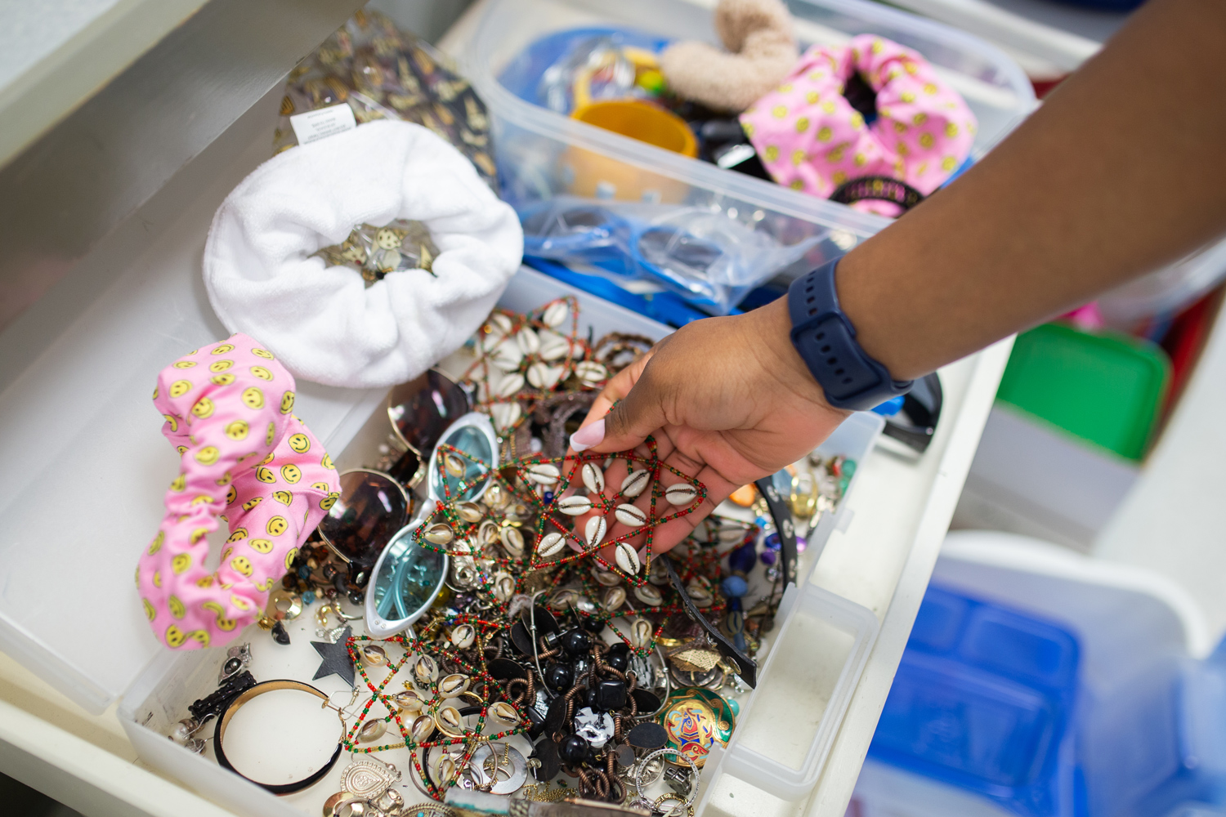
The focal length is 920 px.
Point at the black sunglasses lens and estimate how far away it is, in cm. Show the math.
Position in the image: (364, 515)
Endpoints: (343, 556), (387, 476)
Span in the image = sqrt((387 - 343)^2 + (556 - 476)^2) = 91 px
Real span ≈ 4.7 cm
Distance from the camera = focal length * real span / span in the image = 920 * 4.7 / 91 = 47.5 cm
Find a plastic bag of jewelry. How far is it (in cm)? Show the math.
Position in the image: (389, 87)
Endpoints: (301, 63), (487, 117)
Span in the image = sqrt((487 - 301)^2 + (117 - 63)^2) = 194 px
Real span ≈ 11.9 cm
Distance from the camera = focal length * real span / span in the image = 920 * 11.9 / 194 = 56.4 cm
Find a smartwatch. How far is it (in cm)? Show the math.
Position in the image: (836, 345)
Endpoints: (797, 279), (872, 407)
Span in the image = sqrt((872 - 797)^2 + (407 - 279)^2) = 148 px
Real span ≈ 6.5 cm
Distance from the camera = focal length * real span / span in the image = 920 * 6.5 / 148 = 40.4 cm
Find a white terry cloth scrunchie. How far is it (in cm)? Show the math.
Position in the image: (340, 296)
Endpoints: (205, 282), (521, 230)
Span in the image = sqrt((521 - 205)^2 + (282 - 230)^2) = 320 px
Real span ≈ 16.4 cm
Distance from the camera = focal length * real span / span in the image = 920 * 16.4 / 320 = 47.1 cm
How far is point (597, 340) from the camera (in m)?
0.581
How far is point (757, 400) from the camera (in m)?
0.436
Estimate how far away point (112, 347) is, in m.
0.445
